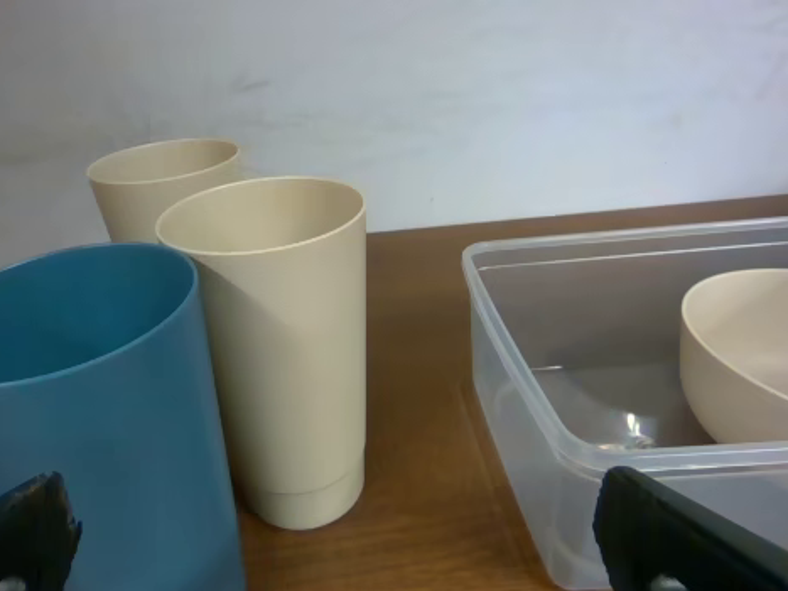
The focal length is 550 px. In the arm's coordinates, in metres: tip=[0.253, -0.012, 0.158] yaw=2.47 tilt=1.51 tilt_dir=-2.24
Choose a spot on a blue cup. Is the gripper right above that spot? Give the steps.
Blue cup: pixel (19, 330)
Going straight down, the gripper lands: below the image
Error right in the image ≈ -0.138 m
Error up in the image ≈ 0.127 m
Image right, in the arm's axes = (cos(yaw), sin(yaw)) = (cos(2.47), sin(2.47)) = (-0.783, 0.622)
Image up, in the arm's axes = (-sin(yaw), cos(yaw)) = (-0.622, -0.783)
Move = error right * image right + error up * image up = -0.138 * (-0.783, 0.622) + 0.127 * (-0.622, -0.783) = (0.029, -0.185) m
Goal = tip + move = (0.253, -0.012) + (0.029, -0.185) = (0.282, -0.197) m
Length of the move = sqrt(0.029^2 + (-0.185)^2) = 0.187 m
Lined up (within 0.02 m)? 0.187 >= 0.02, so no
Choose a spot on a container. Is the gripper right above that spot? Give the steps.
Container: pixel (577, 294)
Going straight down, the gripper lands: below the image
Error right in the image ≈ 0.149 m
Error up in the image ≈ 0.253 m
Image right, in the arm's axes = (cos(yaw), sin(yaw)) = (cos(2.47), sin(2.47)) = (-0.783, 0.622)
Image up, in the arm's axes = (-sin(yaw), cos(yaw)) = (-0.622, -0.783)
Move = error right * image right + error up * image up = 0.149 * (-0.783, 0.622) + 0.253 * (-0.622, -0.783) = (-0.274, -0.105) m
Goal = tip + move = (0.253, -0.012) + (-0.274, -0.105) = (-0.021, -0.117) m
Length of the move = sqrt((-0.274)^2 + (-0.105)^2) = 0.293 m
Lined up (within 0.02 m)? 0.293 >= 0.02, so no
